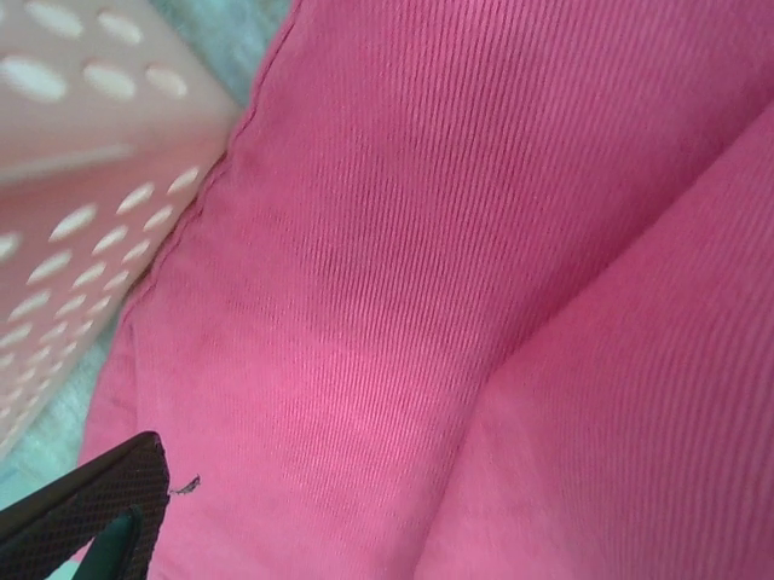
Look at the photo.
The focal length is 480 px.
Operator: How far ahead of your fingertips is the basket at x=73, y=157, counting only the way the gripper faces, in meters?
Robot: 0.006 meters
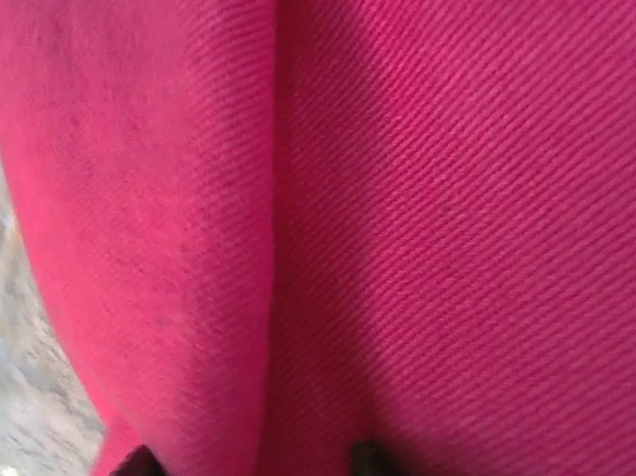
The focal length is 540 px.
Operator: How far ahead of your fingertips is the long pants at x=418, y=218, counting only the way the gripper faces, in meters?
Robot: 0.013 meters
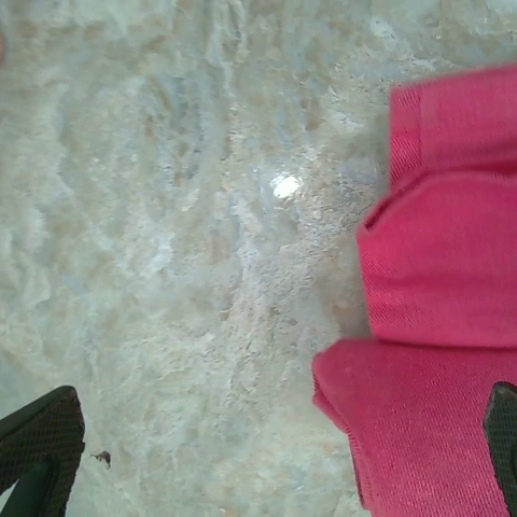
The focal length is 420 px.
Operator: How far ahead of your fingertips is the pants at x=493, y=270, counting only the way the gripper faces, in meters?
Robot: 0.097 meters
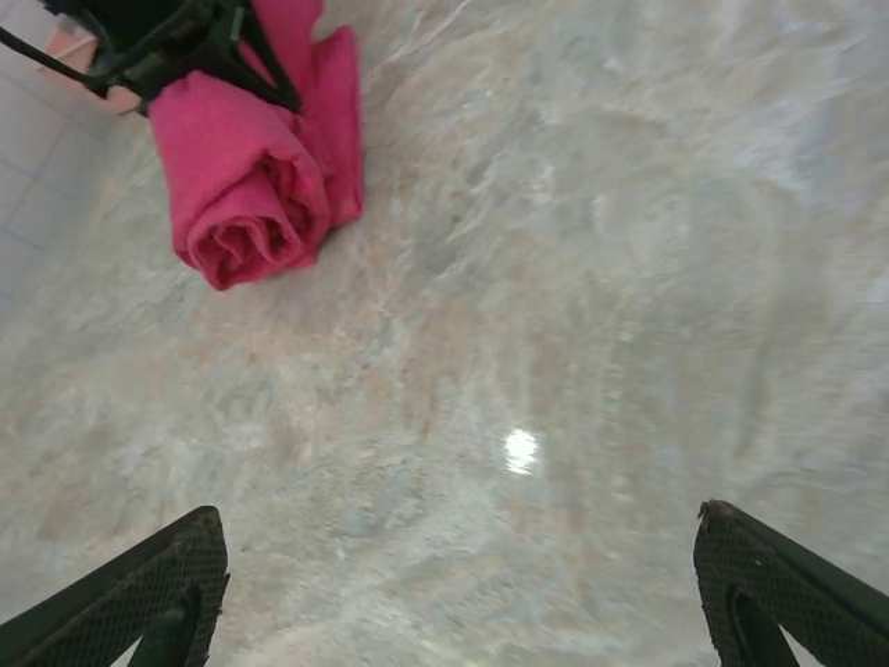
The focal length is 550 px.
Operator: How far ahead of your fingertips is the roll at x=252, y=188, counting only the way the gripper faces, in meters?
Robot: 0.227 meters
